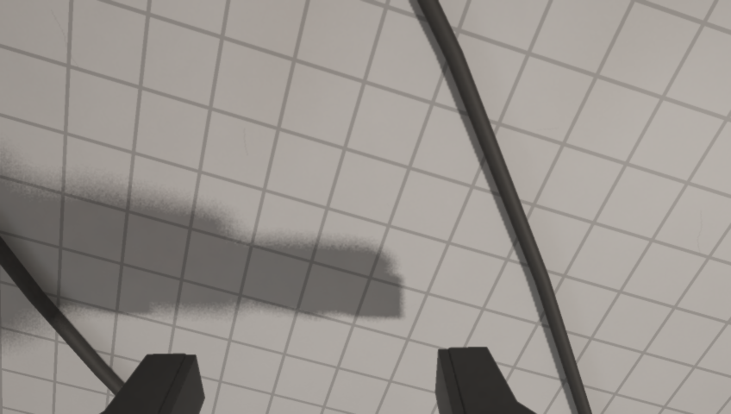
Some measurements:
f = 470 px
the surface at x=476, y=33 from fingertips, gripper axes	right: 3.5 cm, up: 7.1 cm, forward: 2.4 cm
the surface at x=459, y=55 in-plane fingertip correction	right: 3.1 cm, up: 6.7 cm
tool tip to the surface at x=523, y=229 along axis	1.9 cm
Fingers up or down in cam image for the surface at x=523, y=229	up
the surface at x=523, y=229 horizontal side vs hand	right
